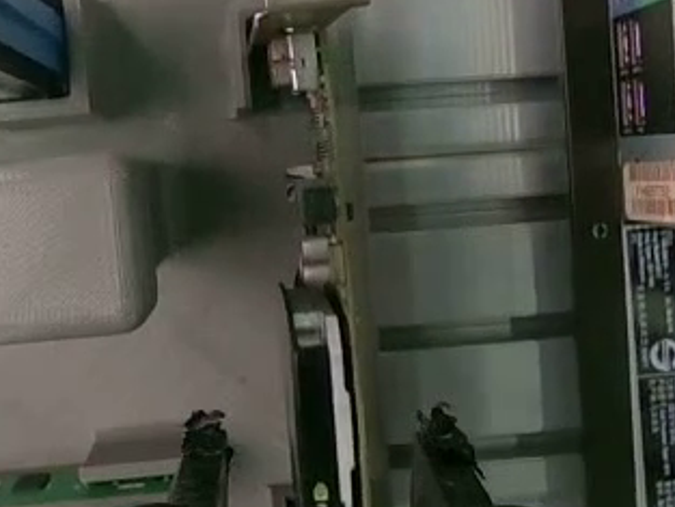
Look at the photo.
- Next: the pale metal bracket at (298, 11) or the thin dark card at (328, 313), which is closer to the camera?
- The pale metal bracket
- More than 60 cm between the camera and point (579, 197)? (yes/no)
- No
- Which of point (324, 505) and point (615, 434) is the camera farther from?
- Point (615, 434)
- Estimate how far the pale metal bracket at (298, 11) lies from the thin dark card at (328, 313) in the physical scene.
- 7.7 cm
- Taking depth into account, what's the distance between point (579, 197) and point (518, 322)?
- 4.7 cm
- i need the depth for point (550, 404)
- 29.3 cm
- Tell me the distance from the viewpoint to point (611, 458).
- 28.2 cm
